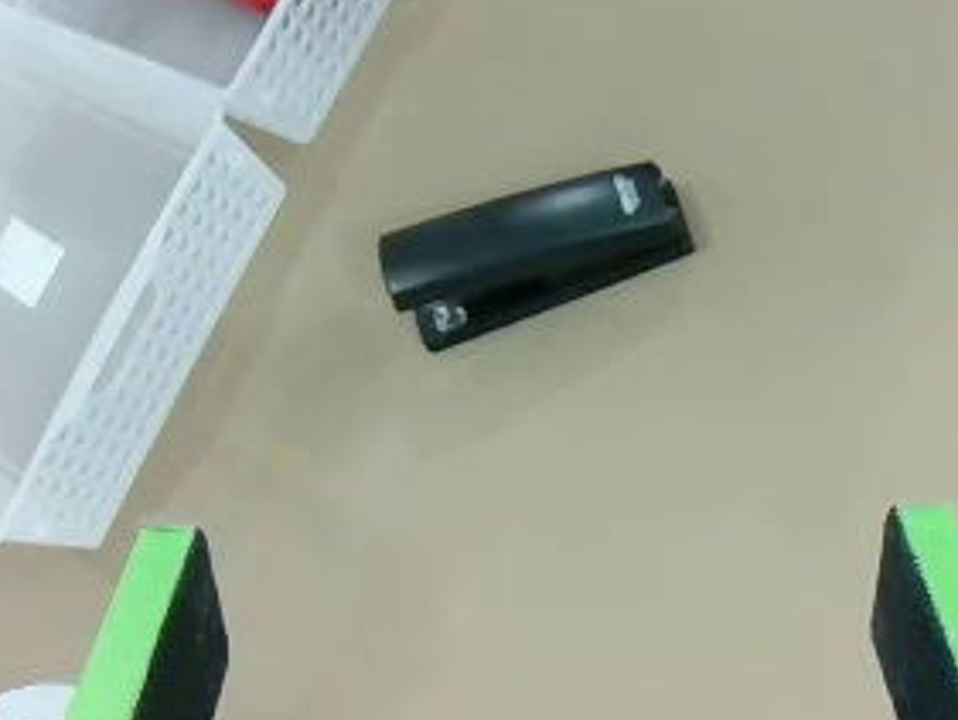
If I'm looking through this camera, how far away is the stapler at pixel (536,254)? 46.3 cm
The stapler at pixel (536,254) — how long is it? 11.5 cm
